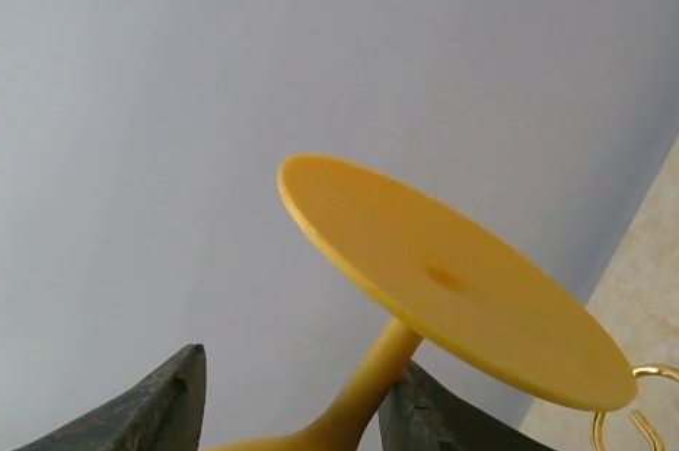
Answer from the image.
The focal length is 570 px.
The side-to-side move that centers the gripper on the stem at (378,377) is 1.9 cm to the right.
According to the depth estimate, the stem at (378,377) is 12.4 cm from the camera.
